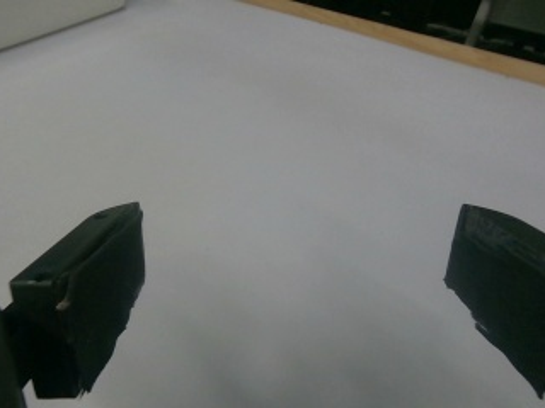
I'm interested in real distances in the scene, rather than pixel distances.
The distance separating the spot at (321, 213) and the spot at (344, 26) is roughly 32.1 centimeters.
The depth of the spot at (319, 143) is 27.2 centimeters.
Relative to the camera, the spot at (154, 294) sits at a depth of 18.2 centimeters.
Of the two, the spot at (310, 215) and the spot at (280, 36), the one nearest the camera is the spot at (310, 215).
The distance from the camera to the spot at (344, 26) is 45.0 centimeters.
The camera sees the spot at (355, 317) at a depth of 17.9 centimeters.
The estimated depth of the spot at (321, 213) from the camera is 22.4 centimeters.
